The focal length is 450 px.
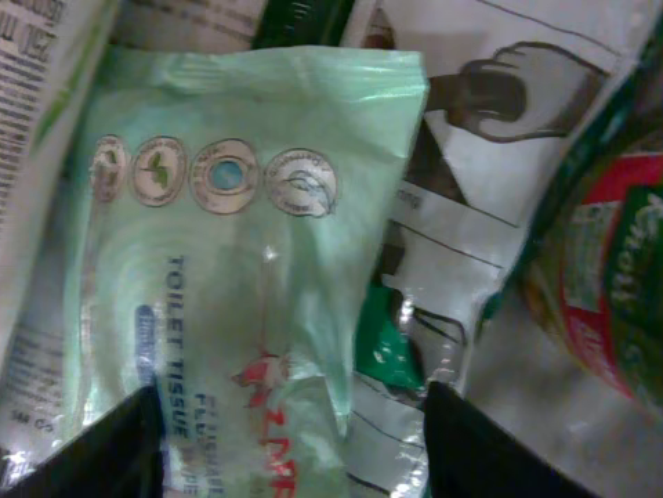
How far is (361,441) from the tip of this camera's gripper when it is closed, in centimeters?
2.4

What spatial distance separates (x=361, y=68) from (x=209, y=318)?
5.5cm

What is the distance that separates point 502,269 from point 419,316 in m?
0.02

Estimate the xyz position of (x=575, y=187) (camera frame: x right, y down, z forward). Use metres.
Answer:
(0.051, -0.013, 0.099)

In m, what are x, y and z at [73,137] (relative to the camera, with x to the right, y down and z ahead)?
(-0.058, -0.025, 0.096)

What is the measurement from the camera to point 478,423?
7.9cm

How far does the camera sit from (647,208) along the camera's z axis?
79 millimetres

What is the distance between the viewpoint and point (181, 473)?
92 mm

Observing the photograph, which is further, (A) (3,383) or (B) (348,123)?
(A) (3,383)

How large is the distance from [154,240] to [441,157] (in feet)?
0.20

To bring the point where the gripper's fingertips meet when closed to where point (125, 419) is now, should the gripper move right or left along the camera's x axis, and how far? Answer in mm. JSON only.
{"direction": "left", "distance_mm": 27}

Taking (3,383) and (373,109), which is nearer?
(373,109)

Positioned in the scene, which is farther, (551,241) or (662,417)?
(551,241)

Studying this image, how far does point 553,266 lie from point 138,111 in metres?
0.10

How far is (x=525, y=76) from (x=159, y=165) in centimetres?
7.6

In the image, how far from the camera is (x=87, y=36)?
86 millimetres

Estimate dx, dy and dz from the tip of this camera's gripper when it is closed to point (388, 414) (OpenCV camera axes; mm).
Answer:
(22, 5, 11)

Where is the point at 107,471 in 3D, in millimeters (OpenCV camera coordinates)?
(-34, 33, 64)

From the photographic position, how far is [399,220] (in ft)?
0.32

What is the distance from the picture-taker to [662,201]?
77 millimetres

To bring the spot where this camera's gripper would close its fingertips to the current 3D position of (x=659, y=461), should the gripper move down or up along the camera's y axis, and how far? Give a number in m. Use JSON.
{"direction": "down", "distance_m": 0.024}

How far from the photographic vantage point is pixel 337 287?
0.09 m

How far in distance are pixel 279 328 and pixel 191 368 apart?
0.063 feet

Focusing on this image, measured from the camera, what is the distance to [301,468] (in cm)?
9.4

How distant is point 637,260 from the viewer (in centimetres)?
7.8
